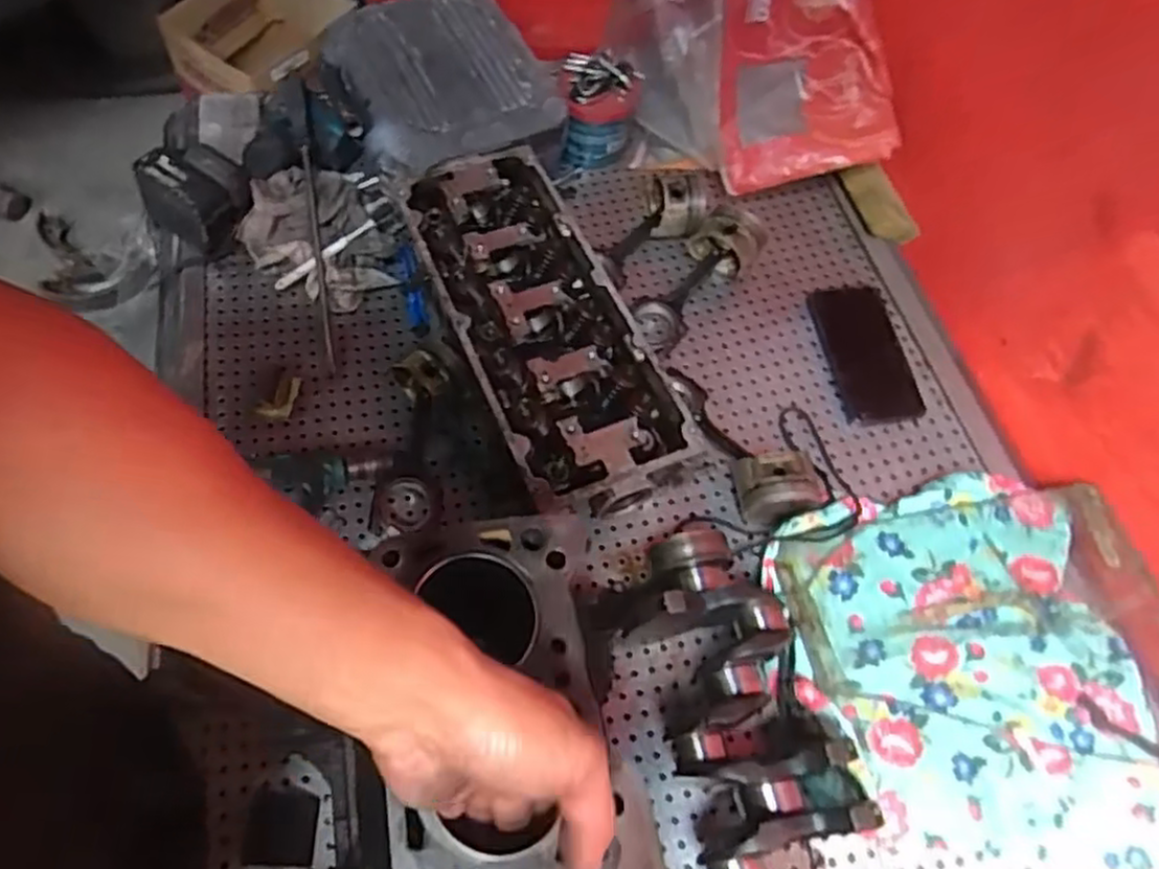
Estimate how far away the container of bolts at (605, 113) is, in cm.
94.4
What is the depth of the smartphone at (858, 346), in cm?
81.5
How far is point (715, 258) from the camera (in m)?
0.810
